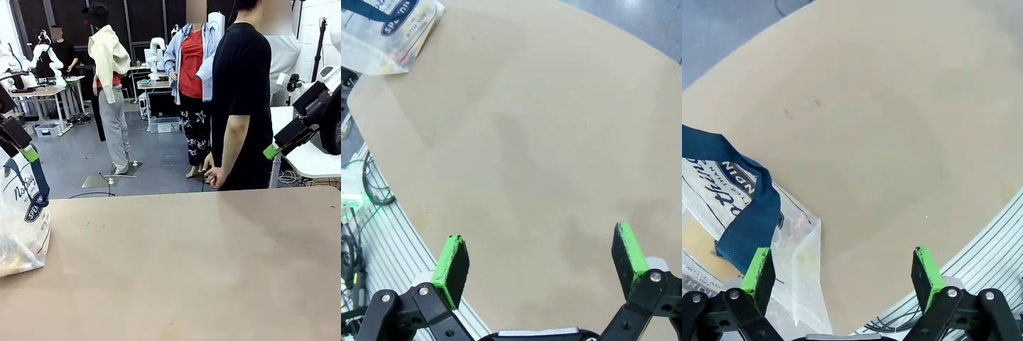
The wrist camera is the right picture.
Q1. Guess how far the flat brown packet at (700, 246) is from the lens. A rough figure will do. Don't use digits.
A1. forty-two centimetres

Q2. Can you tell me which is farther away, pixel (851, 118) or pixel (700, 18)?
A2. pixel (700, 18)

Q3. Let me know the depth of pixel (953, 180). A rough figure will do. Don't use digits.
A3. forty-eight centimetres

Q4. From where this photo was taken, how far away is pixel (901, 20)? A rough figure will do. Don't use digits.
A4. forty-seven centimetres

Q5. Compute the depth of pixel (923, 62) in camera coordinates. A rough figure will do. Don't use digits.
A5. forty-seven centimetres

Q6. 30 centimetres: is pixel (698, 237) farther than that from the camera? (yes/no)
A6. yes

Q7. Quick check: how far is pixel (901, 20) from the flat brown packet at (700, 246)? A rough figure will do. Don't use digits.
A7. sixty centimetres

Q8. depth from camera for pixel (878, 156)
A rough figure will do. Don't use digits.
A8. forty-six centimetres

